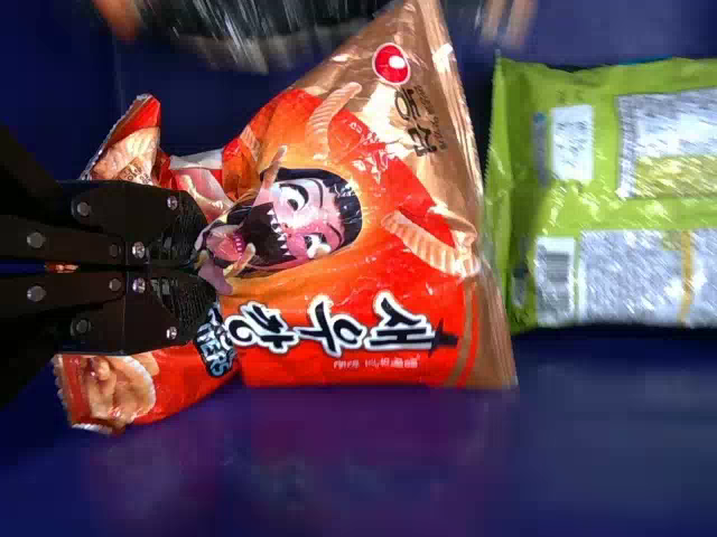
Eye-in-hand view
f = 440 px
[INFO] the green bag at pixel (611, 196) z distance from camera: 0.206 meters
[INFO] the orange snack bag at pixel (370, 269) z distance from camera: 0.164 meters
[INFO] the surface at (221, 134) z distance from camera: 0.266 meters
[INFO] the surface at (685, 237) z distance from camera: 0.199 meters
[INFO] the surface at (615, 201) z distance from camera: 0.205 meters
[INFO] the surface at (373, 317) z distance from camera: 0.166 meters
